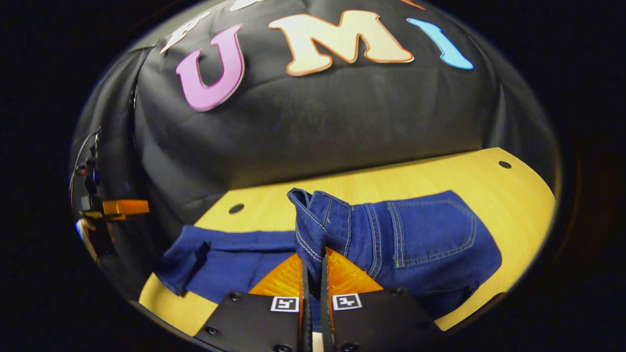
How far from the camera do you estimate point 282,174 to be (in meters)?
0.64

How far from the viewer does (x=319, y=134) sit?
529 mm

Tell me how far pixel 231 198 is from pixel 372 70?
0.81m

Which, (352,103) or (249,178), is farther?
(249,178)

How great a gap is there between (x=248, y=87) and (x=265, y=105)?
0.307 ft

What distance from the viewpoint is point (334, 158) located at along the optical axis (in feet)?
1.90

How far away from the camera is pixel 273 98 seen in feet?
1.45

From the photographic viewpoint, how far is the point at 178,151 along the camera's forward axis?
0.58 m

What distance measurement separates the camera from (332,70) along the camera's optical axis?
14.34 inches

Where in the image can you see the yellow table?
[517, 195]

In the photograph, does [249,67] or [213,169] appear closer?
[249,67]

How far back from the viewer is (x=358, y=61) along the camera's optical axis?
0.33 metres

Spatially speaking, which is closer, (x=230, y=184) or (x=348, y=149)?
(x=348, y=149)

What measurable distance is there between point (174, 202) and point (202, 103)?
75.6 centimetres

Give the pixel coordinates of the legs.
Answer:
(231, 262)

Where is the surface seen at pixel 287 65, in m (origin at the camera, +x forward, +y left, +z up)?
(0.359, 0.072, 0.356)

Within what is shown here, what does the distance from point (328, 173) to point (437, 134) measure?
0.47m

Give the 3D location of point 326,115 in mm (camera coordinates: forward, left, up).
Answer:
(481, -42, 218)

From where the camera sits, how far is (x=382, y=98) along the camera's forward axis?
408 mm
